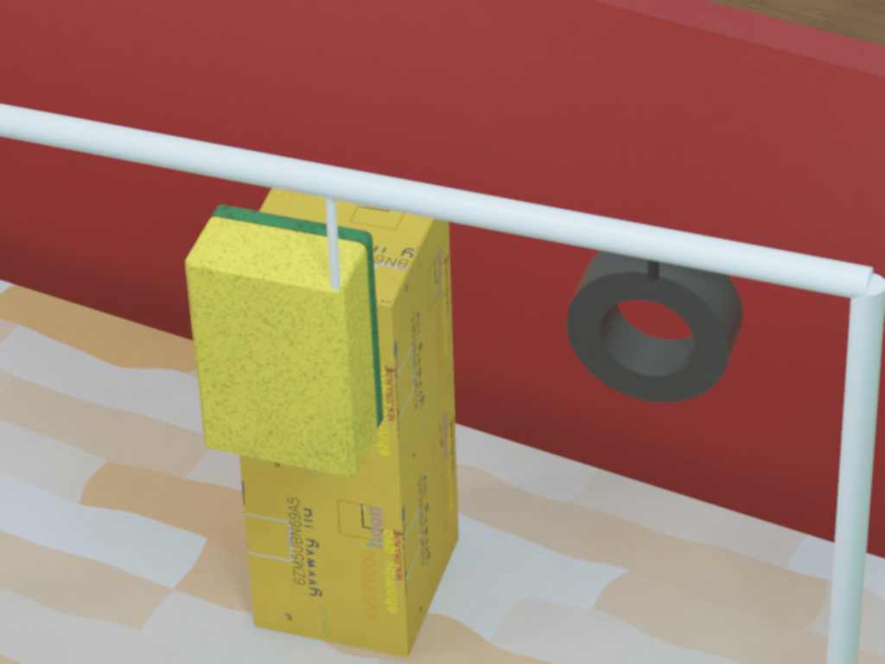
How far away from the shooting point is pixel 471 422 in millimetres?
1652

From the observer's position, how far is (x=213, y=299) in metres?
1.170

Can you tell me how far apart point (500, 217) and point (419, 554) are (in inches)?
12.77

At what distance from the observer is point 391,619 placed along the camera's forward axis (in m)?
1.398

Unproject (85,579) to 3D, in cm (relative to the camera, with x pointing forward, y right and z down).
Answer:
(145.1, -15.1, 10.5)

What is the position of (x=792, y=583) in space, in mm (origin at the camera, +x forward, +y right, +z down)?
(1438, 146, 105)

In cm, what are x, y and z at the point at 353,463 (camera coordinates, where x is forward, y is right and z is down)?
(120.2, -3.1, 4.6)

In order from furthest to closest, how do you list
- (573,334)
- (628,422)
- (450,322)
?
(628,422) → (450,322) → (573,334)

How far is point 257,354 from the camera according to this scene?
46.46 inches

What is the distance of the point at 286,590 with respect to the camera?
1406 millimetres

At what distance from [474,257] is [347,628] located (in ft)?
0.785

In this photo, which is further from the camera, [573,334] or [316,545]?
[316,545]

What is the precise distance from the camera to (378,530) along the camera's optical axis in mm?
1367

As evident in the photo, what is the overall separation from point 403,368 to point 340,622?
0.459 feet

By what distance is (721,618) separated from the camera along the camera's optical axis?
1.424 meters

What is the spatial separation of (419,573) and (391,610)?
21mm

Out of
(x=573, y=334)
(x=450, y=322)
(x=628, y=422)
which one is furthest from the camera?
(x=628, y=422)

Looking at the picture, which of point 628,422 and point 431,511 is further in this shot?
point 628,422

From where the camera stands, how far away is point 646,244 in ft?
3.573

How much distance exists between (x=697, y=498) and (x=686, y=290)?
0.520 meters

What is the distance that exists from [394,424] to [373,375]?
0.124m

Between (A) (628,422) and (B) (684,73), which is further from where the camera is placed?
(A) (628,422)

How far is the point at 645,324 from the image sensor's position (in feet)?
5.114
